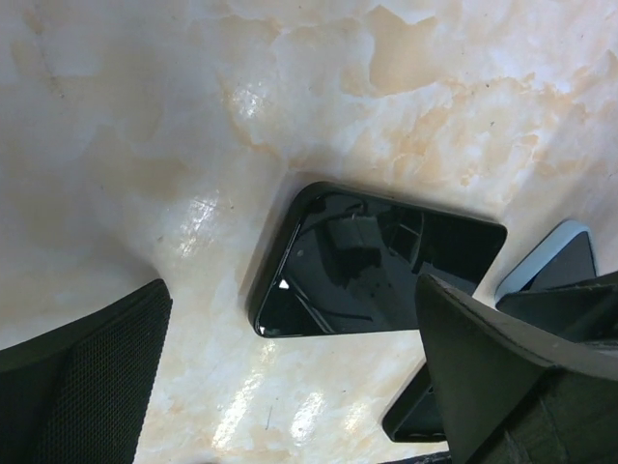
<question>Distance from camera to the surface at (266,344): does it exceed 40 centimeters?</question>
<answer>No</answer>
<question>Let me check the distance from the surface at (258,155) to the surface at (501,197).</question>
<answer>Somewhere around 15.1 centimeters.</answer>
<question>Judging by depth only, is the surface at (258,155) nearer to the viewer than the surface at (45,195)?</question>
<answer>No</answer>
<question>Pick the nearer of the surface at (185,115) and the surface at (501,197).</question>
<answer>Looks like the surface at (185,115).</answer>
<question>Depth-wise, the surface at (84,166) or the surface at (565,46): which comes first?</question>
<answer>It looks like the surface at (84,166) is nearer.</answer>
